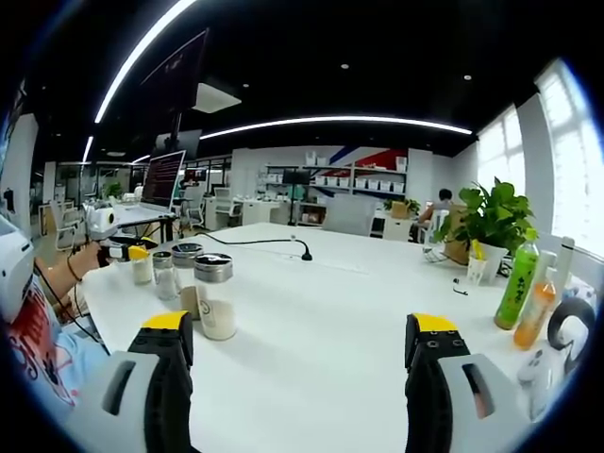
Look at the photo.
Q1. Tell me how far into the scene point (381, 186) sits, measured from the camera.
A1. Approximately 4619 millimeters.

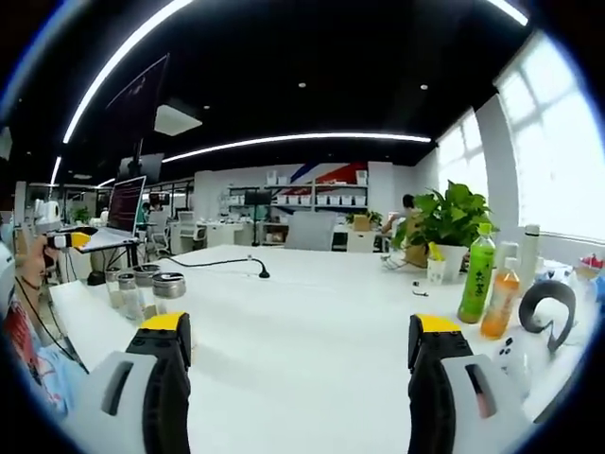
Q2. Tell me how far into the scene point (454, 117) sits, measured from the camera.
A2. Approximately 2302 millimeters.

